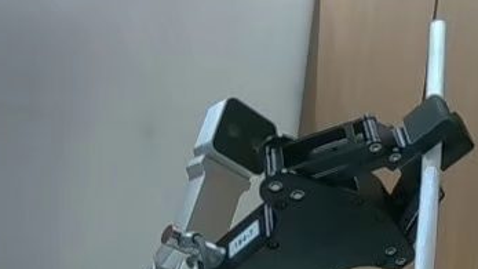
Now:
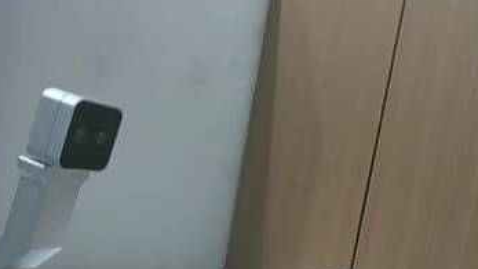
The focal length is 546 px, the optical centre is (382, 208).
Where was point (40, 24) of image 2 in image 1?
[93, 99]
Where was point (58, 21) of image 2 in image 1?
[109, 95]
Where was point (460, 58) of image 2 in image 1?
out of view
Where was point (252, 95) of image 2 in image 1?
hidden
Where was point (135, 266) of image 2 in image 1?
out of view
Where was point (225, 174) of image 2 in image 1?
hidden
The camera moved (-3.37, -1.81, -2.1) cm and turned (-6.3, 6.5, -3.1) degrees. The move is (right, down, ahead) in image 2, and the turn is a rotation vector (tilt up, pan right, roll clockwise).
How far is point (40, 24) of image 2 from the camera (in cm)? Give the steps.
Match in image 1: (93, 99)
Lens distortion: small
With the camera's turn undone = (93, 99) rotated by (6.3, -6.5, 3.1) degrees = (6, 5)
Disparity in x = 6 − 40 = -34 px
Pixels from centre = 6 − 382 = -376 px
Depth = (focal length × move right − pixels from centre × move ahead) ÷ disparity = (546 × (-3.37) − (-376) × (-2.1)) ÷ (-34) = (-1840.02 − 789.6) ÷ (-34) = -2629.62 ÷ (-34) = 77.3 cm
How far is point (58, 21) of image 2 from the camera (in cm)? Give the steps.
Match in image 1: (109, 95)
Lens distortion: small
With the camera's turn undone = (109, 95) rotated by (6.3, -6.5, 3.1) degrees = (25, 2)
Disparity in x = 25 − 58 = -33 px
Pixels from centre = 25 − 382 = -357 px
Depth = (focal length × move right − pixels from centre × move ahead) ÷ disparity = (546 × (-3.37) − (-357) × (-2.1)) ÷ (-33) = (-1840.02 − 749.7) ÷ (-33) = -2589.72 ÷ (-33) = 78.5 cm
